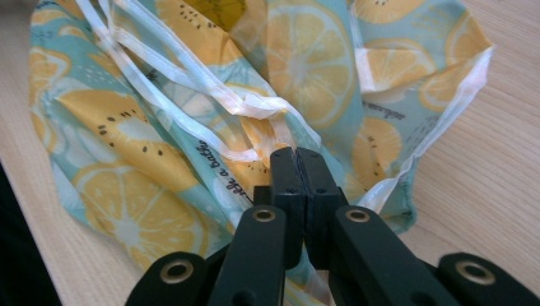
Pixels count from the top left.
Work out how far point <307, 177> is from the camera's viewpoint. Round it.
3 inches.
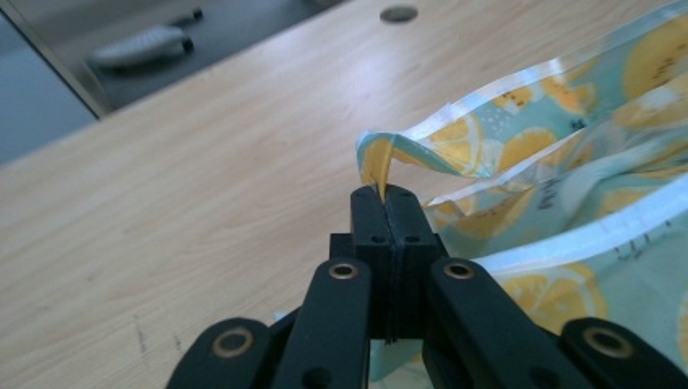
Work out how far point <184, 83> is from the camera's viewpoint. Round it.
17 inches.
